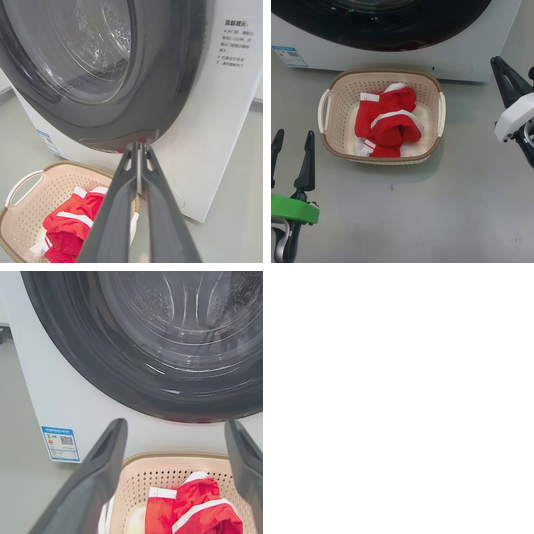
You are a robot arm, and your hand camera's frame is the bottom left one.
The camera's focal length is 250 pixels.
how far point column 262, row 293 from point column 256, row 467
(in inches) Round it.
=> 14 in
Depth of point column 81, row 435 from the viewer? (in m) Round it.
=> 0.54 m
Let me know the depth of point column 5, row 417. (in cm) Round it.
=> 77 cm
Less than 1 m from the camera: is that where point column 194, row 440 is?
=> yes
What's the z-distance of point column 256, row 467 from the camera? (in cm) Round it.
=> 7 cm
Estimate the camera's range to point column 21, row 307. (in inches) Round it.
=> 15 in
